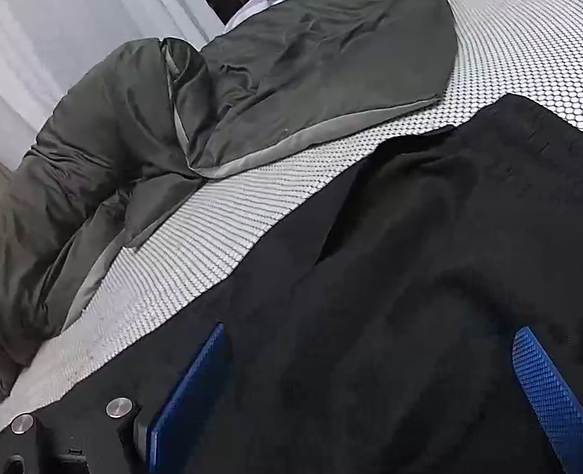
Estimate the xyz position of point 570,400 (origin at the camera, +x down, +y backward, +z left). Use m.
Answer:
(0.039, -0.065, -0.061)

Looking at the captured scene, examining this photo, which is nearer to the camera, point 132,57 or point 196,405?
point 196,405

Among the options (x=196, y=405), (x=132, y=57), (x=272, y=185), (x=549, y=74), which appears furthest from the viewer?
(x=132, y=57)

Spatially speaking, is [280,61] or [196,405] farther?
[280,61]

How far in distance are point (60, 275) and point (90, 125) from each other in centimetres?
31.5

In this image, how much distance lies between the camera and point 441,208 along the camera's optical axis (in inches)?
9.35

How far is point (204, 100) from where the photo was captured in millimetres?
741

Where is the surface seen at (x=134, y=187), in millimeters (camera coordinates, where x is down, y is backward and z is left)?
(-102, -799, 349)

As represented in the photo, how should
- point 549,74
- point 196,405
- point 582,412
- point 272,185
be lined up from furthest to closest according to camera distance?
point 272,185, point 549,74, point 196,405, point 582,412

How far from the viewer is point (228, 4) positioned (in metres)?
2.54

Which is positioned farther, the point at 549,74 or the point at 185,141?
the point at 185,141

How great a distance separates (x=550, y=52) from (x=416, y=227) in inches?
11.89

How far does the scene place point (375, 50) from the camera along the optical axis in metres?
0.52

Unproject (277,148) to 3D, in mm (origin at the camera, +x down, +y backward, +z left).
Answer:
(-126, -549, 21)

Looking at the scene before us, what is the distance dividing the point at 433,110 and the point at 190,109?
500 millimetres

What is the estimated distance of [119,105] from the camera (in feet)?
2.31

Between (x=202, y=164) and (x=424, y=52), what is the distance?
0.42 metres

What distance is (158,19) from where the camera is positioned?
4.644 ft

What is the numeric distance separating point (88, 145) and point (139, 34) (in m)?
1.01

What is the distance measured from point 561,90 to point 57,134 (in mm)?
911

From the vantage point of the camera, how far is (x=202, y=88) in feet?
2.46

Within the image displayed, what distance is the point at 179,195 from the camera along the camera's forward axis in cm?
70.1

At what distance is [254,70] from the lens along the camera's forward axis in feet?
2.45
